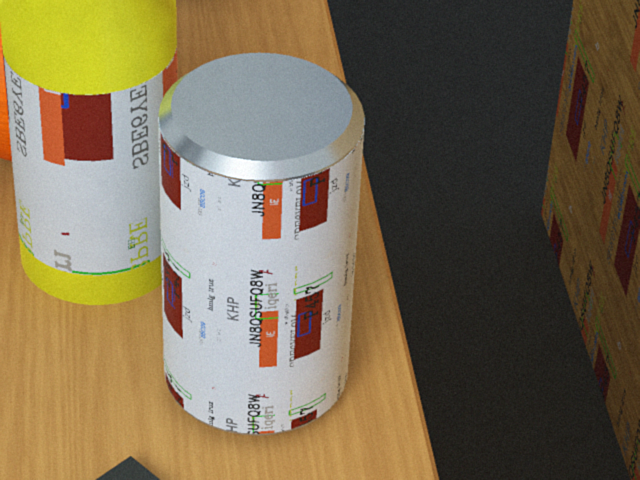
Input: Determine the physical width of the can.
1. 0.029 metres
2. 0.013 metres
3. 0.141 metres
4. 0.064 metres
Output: 4
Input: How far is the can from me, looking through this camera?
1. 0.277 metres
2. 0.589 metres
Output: 2
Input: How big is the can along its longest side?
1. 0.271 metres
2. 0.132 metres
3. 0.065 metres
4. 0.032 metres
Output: 2
